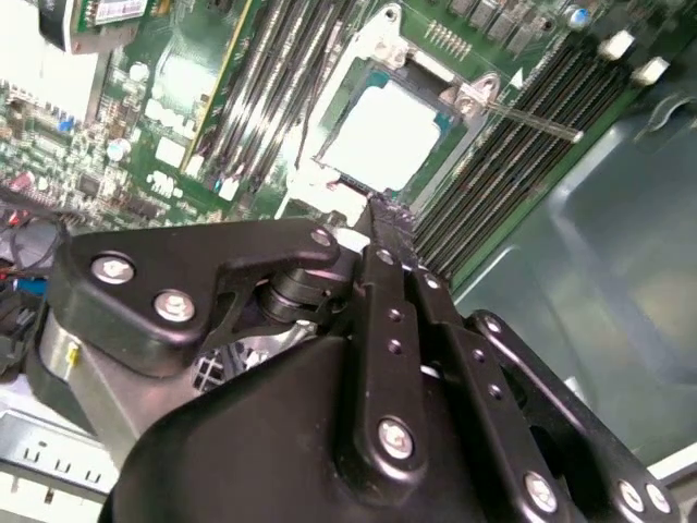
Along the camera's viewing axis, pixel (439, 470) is 70mm out.
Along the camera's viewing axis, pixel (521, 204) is 235mm out.
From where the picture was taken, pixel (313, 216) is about 250mm away.
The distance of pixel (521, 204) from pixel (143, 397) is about 217mm.
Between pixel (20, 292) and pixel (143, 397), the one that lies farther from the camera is pixel (20, 292).
